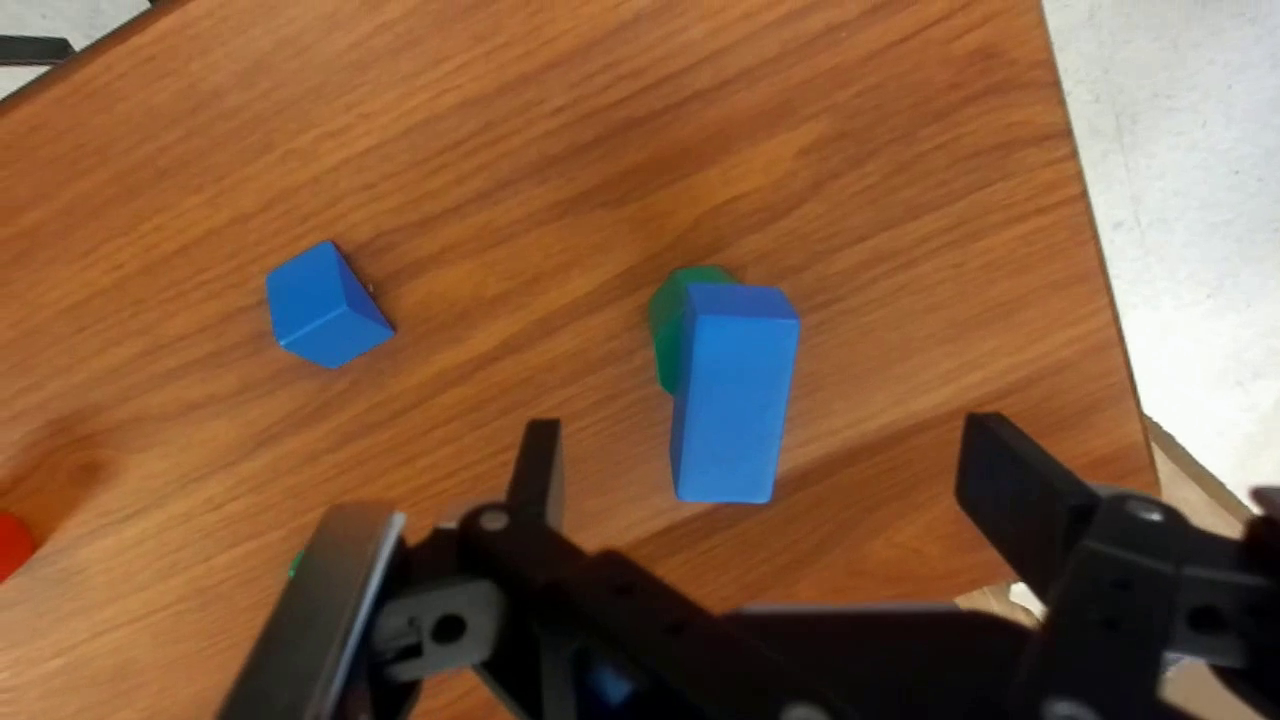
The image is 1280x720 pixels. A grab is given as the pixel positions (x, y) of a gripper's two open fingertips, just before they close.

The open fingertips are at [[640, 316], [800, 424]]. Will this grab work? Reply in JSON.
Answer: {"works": true}

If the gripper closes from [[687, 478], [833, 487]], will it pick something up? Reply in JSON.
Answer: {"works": false, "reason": "slips"}

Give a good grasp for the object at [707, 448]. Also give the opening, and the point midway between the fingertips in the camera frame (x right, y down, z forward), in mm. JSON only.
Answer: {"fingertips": [[644, 365], [801, 373]], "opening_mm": 51, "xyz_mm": [27, 2, 235]}

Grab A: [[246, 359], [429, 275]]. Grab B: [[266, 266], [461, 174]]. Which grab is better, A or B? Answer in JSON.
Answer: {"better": "A", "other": "slips"}

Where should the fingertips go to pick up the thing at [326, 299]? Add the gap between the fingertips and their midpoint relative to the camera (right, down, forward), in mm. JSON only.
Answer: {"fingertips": [[270, 340], [391, 277]], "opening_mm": 53, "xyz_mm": [-111, -19, 262]}

